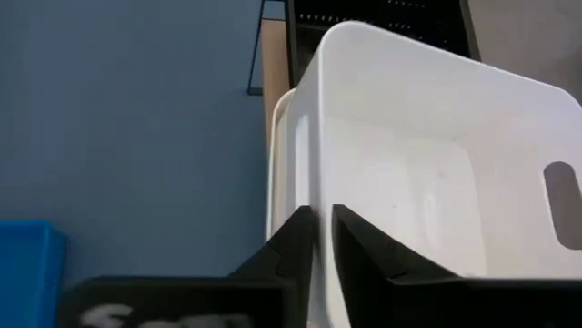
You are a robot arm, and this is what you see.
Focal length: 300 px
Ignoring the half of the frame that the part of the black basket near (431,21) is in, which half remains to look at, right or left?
left
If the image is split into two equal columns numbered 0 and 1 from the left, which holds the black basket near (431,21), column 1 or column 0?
column 1
